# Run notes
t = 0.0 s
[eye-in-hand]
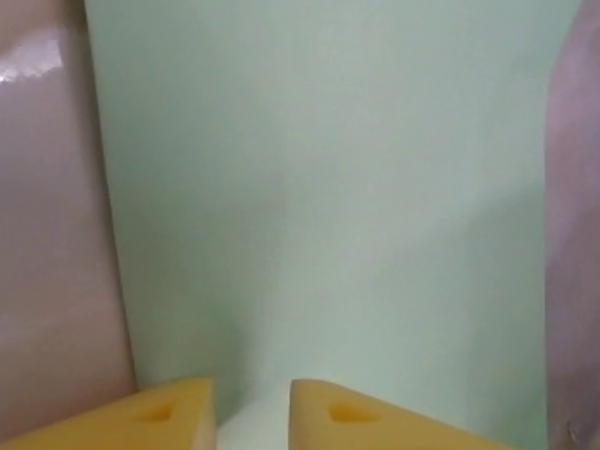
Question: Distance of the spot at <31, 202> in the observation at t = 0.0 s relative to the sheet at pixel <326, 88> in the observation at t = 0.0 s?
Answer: About 0.049 m.

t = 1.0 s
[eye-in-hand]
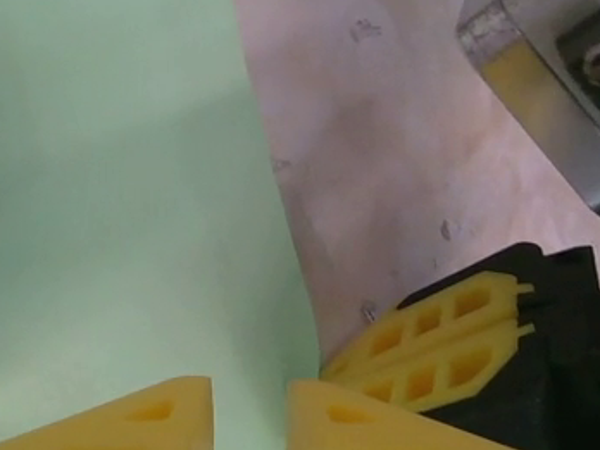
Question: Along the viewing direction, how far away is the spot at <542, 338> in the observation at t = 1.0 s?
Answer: About 0.130 m.

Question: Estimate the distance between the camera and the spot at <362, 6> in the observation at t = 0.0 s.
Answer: About 0.108 m.

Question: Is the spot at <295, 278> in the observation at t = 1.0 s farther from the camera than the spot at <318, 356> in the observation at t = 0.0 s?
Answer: Yes.

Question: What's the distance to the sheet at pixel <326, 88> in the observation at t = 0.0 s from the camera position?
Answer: About 0.105 m.

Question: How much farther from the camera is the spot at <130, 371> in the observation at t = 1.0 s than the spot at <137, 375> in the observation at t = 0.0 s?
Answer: 0.050 m.

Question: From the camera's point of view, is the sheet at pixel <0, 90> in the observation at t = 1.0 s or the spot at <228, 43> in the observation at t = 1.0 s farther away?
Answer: The spot at <228, 43> in the observation at t = 1.0 s.

